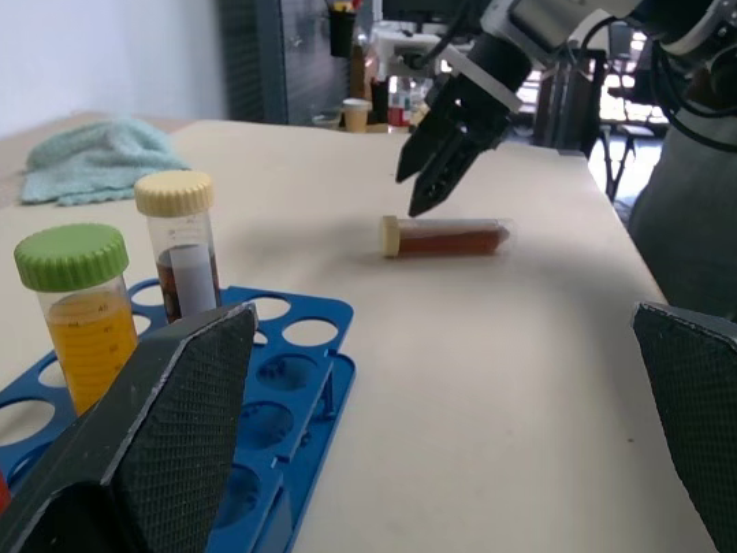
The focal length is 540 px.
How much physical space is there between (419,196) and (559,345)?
16.6cm

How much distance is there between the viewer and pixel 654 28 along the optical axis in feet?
1.150

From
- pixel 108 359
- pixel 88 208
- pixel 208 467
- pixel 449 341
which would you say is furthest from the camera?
pixel 88 208

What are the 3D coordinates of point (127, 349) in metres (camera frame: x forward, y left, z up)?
(0.209, 0.092, -0.028)

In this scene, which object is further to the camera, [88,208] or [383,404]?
[88,208]

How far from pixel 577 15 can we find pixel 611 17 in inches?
1.88

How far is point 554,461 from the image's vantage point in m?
0.250

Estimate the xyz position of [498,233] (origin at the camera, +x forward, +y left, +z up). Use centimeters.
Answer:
(45.1, -11.0, 3.7)

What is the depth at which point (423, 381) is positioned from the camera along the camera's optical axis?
30.1 centimetres

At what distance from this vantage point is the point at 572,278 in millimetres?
411

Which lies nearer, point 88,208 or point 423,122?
point 423,122

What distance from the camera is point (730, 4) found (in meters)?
0.329

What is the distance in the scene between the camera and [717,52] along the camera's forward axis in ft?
1.145

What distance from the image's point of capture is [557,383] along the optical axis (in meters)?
0.299

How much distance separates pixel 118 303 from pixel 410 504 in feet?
0.471

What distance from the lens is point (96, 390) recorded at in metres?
0.206

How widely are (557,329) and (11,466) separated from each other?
296 mm

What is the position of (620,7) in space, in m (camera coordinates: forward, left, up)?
(0.337, -0.163, 0.175)

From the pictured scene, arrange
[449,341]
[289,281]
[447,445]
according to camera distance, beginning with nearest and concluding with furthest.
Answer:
[447,445]
[449,341]
[289,281]

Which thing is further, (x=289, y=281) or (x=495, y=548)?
(x=289, y=281)

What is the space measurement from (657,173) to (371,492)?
69.3 centimetres

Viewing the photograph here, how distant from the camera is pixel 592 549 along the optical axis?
0.209 metres

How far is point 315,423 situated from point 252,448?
58 mm
